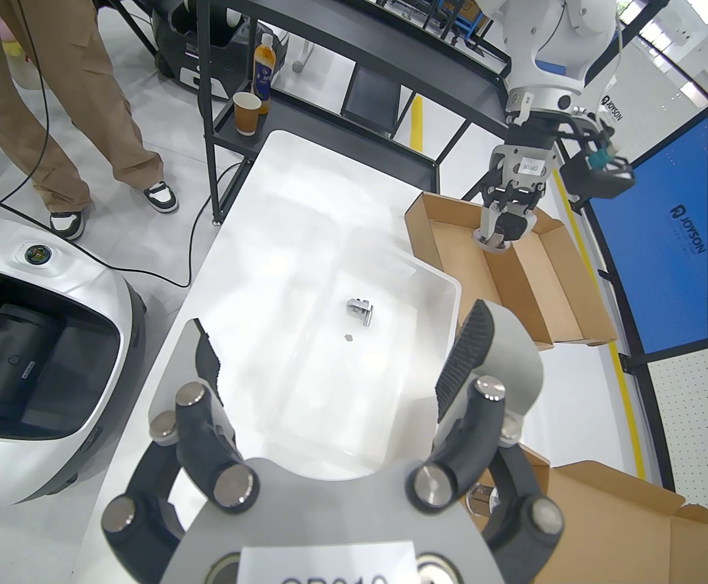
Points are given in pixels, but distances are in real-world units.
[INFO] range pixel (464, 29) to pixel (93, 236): 331.8 cm.
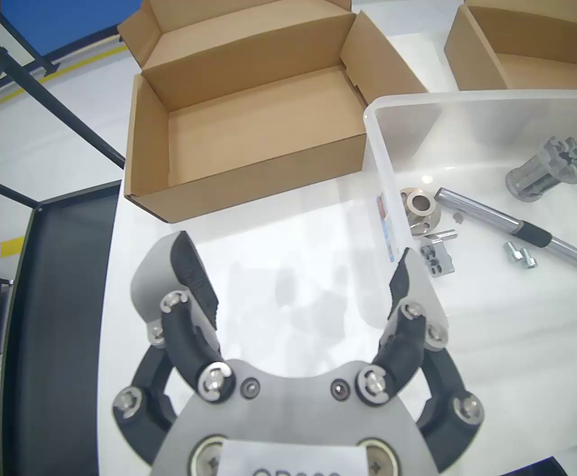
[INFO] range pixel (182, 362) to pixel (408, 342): 7.6 cm.
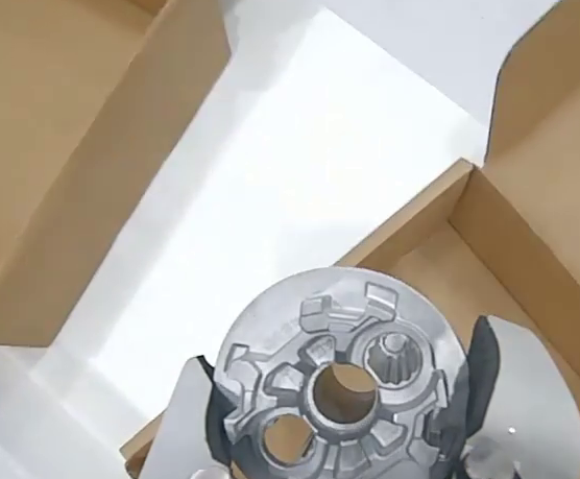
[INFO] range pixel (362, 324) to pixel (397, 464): 3.2 cm.
